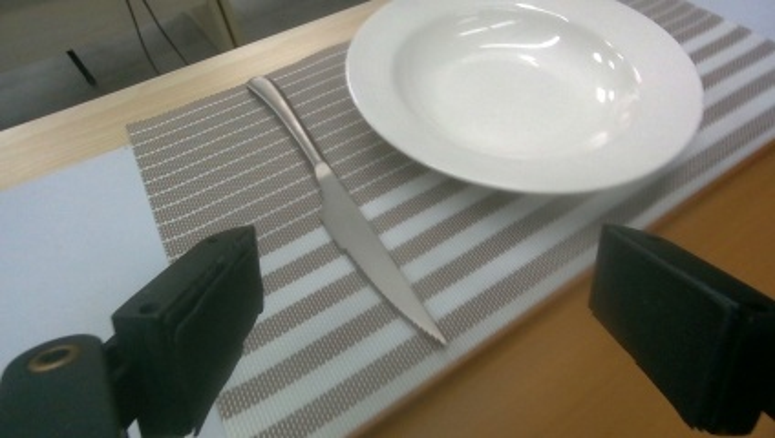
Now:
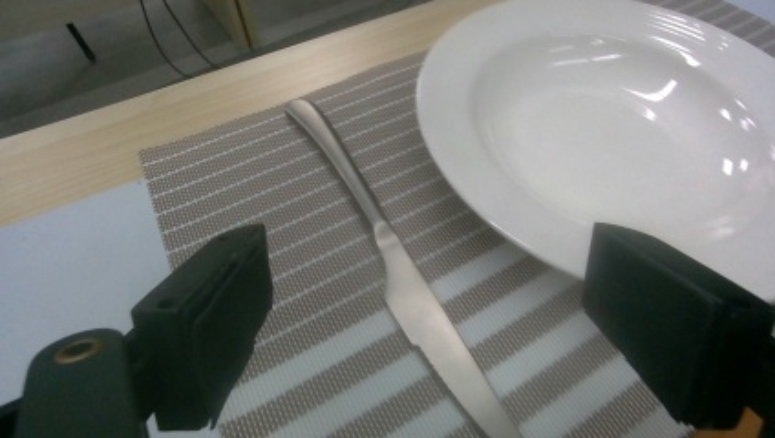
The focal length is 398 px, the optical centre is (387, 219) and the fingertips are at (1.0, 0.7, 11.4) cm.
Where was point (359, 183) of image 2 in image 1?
[306, 137]
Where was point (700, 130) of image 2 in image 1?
[580, 71]
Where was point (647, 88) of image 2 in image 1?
[537, 44]
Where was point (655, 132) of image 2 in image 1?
[544, 77]
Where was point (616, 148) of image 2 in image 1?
[513, 93]
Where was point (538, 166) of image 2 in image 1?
[452, 113]
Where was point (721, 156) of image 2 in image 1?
[595, 88]
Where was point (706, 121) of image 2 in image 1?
[584, 63]
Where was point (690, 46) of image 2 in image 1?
[566, 6]
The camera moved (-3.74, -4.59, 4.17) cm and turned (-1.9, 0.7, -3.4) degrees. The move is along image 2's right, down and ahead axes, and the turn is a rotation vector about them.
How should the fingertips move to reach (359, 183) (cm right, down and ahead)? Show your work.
Same point in image 1: (306, 137)
Lens distortion: small
With the camera's turn undone = (306, 137) rotated by (1.9, -0.7, 3.4) degrees = (306, 118)
Shift in y = 118 - 183 = -65 px
Pixels from centre = 118 - 219 = -101 px
Depth = (focal length * move down - pixels from centre * move ahead) / shift = (398 * (-4.59) - (-101) * 4.17) / (-65) = (-1826.82 - (-421.17)) / (-65) = -1405.65 / (-65) = 21.6 cm
Right of the camera = (x - centre x) * depth / focal length = (359 - 387) * 21.6 / 398 = -1.5 cm
Down from the camera = (y - centre y) * depth / focal length = (183 - 219) * 21.6 / 398 = -2.0 cm
From the fingertips = (right, down, depth) - fingertips = (-1.5, -2.0, 21.6) - (1.0, 0.7, 11.4) = (-2.5, -2.7, 10.2) cm
Between the fingers? no
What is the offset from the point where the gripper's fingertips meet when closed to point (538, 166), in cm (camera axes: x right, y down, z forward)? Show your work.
Same point in image 1: (452, 113)
Lens distortion: small
With the camera's turn undone = (452, 113) rotated by (1.9, -0.7, 3.4) degrees = (454, 103)
Shift in x = 454 - 538 = -84 px
Pixels from centre = 454 - 387 = 67 px
Depth = (focal length * move right - pixels from centre * move ahead) / shift = (398 * (-3.74) - 67 * 4.17) / (-84) = (-1488.52 - 279.39) / (-84) = -1767.91 / (-84) = 21.0 cm
Right of the camera = (x - centre x) * depth / focal length = (538 - 387) * 21.0 / 398 = 8.0 cm
Down from the camera = (y - centre y) * depth / focal length = (166 - 219) * 21.0 / 398 = -2.8 cm
From the fingertips = (right, down, depth) - fingertips = (8.0, -2.8, 21.0) - (1.0, 0.7, 11.4) = (7.0, -3.5, 9.6) cm
Between the fingers? no
